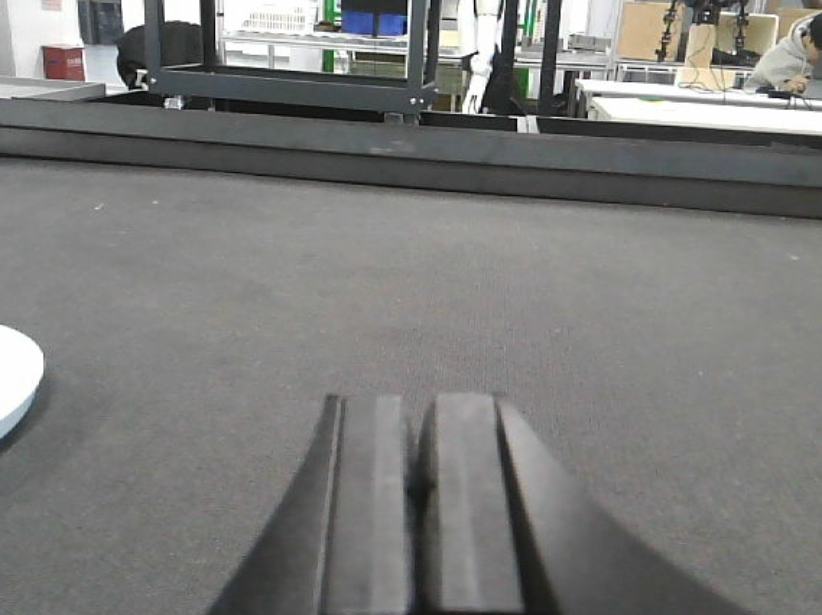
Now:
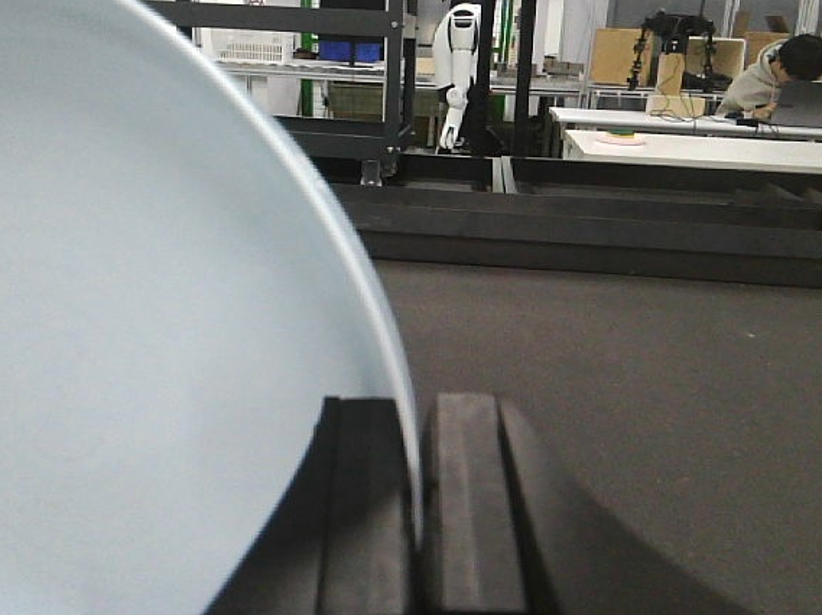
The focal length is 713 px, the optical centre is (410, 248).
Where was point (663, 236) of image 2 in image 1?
[701, 163]
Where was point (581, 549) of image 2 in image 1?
on the gripper
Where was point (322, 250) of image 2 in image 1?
moved
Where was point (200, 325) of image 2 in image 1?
out of view
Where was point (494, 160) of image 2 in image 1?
[519, 119]
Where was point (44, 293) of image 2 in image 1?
out of view
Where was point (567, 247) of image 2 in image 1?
[598, 176]
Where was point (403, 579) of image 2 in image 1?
on the gripper
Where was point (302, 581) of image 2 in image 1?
on the gripper
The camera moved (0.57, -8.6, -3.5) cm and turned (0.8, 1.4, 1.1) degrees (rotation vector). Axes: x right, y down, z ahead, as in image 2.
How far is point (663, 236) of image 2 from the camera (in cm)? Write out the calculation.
Match in image 1: (701, 163)
Lens distortion: small
Corrected for the turn = (701, 163) rotated by (-0.8, -1.4, -1.1) degrees = (679, 169)
Parallax in y = 169 - 236 = -67 px
Pixels from centre = 169 - 248 = -79 px
Depth = (focal length · move down - pixels from centre · move ahead) / parallax = (713 · (-8.6) - (-79) · (-3.5)) / (-67) = (-6131.8 - 276.5) / (-67) = -6408.3 / (-67) = 95.6 cm
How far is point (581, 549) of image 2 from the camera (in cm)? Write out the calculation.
Match in image 1: it moves with the camera, so can't triangulate
Depth ≈ 7.2 cm
